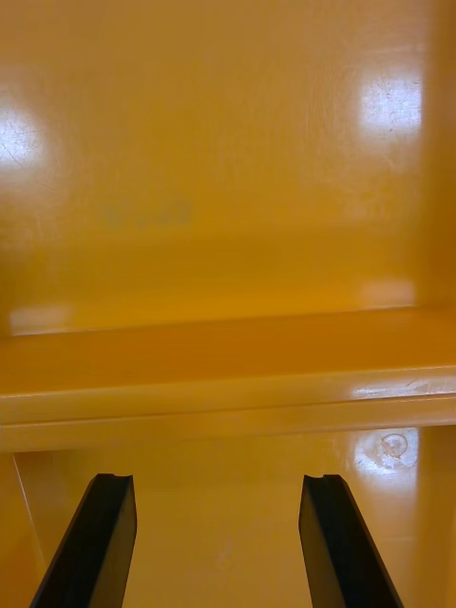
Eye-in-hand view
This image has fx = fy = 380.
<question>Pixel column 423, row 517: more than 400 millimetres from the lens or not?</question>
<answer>No.</answer>
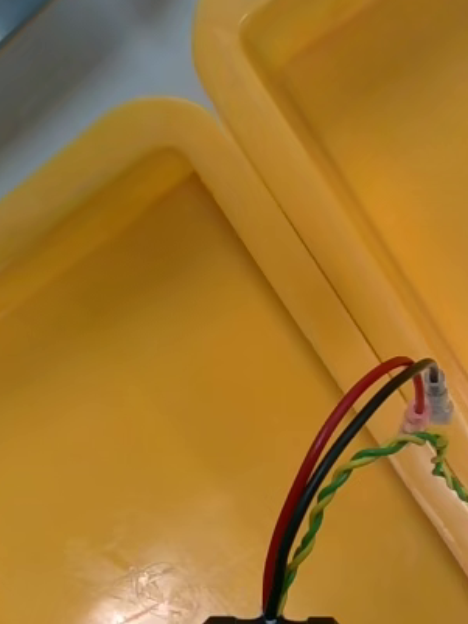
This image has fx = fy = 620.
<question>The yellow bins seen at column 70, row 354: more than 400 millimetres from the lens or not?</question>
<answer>No.</answer>
